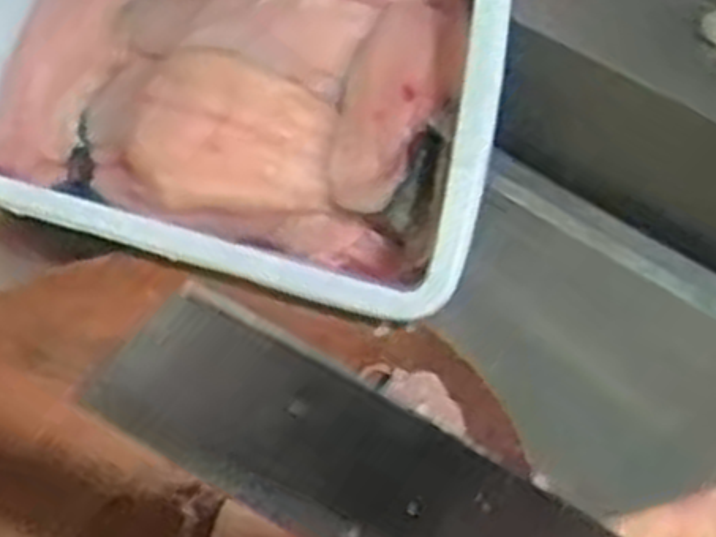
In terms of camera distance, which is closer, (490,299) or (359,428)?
(359,428)

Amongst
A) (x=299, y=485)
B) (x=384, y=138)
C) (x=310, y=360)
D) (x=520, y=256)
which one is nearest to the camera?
(x=310, y=360)

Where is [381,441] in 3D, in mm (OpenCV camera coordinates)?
(9, 63, 460)

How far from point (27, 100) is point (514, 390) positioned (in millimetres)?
435

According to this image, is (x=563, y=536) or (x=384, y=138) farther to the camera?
(x=384, y=138)

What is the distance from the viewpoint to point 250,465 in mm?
481

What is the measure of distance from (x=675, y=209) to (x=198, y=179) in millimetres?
369

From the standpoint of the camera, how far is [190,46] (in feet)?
3.075

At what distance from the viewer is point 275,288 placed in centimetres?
81.5

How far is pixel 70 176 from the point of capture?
0.938 meters

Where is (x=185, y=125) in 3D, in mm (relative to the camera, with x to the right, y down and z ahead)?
(-117, -98, 880)

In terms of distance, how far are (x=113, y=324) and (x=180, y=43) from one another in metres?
0.233

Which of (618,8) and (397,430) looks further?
(618,8)

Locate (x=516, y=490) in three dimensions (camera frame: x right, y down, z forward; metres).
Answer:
(0.059, 0.083, 0.471)

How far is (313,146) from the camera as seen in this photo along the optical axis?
2.904ft

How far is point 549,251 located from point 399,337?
0.228 metres

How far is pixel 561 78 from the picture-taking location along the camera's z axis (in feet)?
3.142

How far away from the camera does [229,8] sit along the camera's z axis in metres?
0.935

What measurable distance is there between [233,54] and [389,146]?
0.143 metres

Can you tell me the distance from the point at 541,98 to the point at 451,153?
160 millimetres

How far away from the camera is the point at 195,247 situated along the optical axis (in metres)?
0.819

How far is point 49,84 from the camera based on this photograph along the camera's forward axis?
38.58 inches

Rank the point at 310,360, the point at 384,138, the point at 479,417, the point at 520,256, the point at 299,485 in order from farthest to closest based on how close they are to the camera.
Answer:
the point at 520,256 → the point at 384,138 → the point at 479,417 → the point at 299,485 → the point at 310,360
